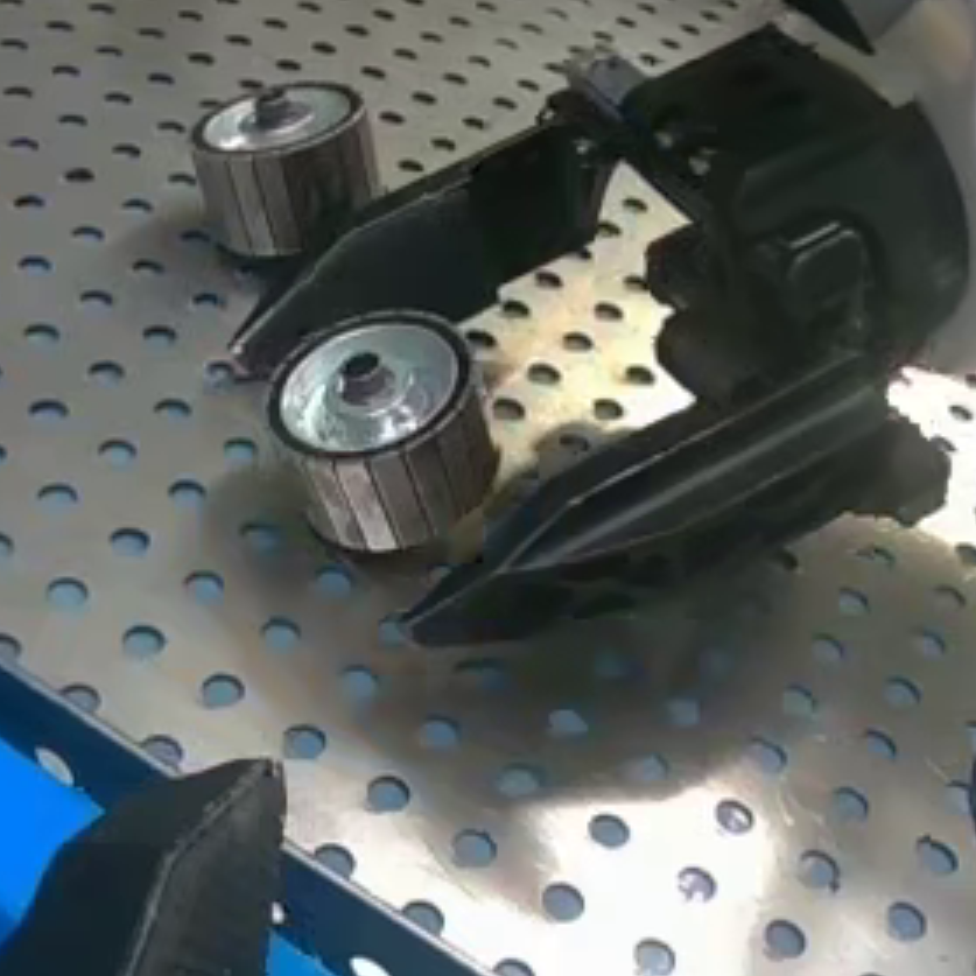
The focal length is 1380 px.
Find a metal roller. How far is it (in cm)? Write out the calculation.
Pixel: (379, 404)
Opposite edges: (342, 326), (434, 538)
Apparent size = sqrt((434 - 342)**2 + (538 - 326)**2) = 231 px
Physical size ~ 4.0 cm
Distance from the camera = focal length * physical size / apparent size = 1380 * 4.0 / 231 = 23.9 cm
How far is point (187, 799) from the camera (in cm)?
9.6
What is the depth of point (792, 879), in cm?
21.2
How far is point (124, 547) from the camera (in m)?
0.229
